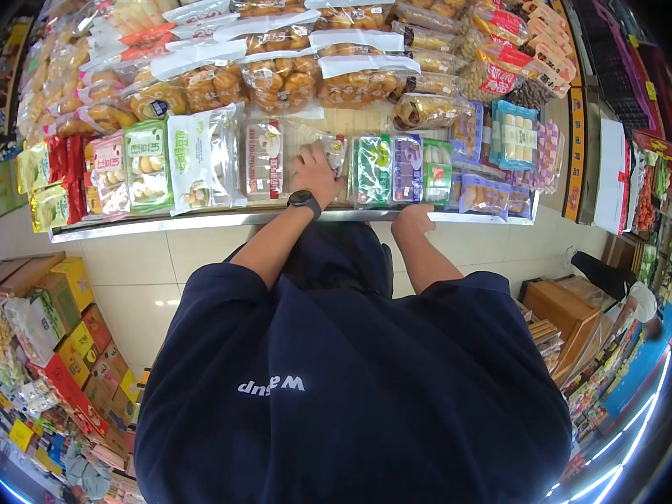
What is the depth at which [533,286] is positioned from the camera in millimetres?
1786

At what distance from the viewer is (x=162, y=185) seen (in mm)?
391

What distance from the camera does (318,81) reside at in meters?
0.44

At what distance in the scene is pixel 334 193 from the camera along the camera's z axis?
20.74 inches

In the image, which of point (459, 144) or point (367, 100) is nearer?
point (367, 100)

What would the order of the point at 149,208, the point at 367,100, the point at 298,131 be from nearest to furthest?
1. the point at 149,208
2. the point at 367,100
3. the point at 298,131

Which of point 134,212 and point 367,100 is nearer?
point 134,212

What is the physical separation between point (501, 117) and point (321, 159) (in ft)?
1.59

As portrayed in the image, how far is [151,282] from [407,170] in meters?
1.59

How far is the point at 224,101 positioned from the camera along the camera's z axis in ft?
1.41

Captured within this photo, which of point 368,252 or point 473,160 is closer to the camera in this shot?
point 368,252

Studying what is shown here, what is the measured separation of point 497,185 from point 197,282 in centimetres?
68.9

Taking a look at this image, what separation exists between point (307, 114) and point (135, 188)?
1.314 feet

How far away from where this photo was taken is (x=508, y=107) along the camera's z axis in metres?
0.47

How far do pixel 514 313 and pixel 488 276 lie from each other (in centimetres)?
6.9

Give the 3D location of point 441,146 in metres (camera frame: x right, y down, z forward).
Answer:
(0.258, -0.255, 0.549)

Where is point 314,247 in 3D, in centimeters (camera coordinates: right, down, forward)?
(-3.7, -0.7, 44.0)

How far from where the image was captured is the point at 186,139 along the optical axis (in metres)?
0.38

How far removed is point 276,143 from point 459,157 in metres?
0.45

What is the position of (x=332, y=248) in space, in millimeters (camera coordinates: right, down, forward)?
(-6, -6, 446)

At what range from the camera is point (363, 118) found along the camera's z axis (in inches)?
21.66

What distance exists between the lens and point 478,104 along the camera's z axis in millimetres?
523

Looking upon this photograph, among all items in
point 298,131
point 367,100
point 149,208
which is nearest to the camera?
point 149,208
